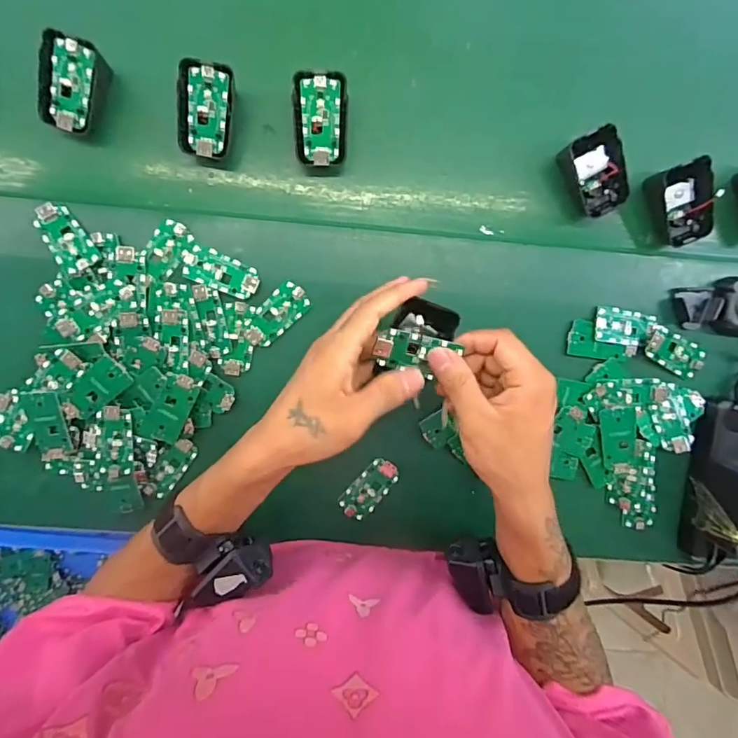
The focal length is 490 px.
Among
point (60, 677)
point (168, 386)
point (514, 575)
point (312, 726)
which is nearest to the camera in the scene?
point (312, 726)

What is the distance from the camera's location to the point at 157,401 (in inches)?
16.51

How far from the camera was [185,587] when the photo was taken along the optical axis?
1.243ft

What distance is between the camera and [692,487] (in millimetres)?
466

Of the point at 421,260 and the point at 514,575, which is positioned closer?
the point at 514,575

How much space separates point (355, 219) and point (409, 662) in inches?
13.40

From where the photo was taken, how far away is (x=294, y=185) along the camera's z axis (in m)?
0.429

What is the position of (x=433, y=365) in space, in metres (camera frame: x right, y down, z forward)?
(0.045, -0.002, 0.343)

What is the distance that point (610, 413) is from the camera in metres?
0.450

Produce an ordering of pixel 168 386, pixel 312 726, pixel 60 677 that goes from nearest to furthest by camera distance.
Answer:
1. pixel 312 726
2. pixel 60 677
3. pixel 168 386

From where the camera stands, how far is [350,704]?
263mm

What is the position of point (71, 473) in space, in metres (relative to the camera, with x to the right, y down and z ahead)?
(-0.271, 0.095, 0.443)

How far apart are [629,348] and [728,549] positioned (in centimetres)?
19.2

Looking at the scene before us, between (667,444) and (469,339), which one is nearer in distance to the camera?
(469,339)

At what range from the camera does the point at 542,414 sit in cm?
32.3

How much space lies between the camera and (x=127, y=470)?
1.421ft

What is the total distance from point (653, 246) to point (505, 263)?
0.142 metres

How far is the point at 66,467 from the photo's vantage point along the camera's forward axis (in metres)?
0.442

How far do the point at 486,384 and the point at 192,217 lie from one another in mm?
285

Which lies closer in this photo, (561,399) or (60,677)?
(60,677)

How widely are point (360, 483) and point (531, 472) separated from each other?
7.06 inches

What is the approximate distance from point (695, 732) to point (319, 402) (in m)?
1.827

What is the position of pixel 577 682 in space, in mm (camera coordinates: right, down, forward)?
(164, 246, 383)
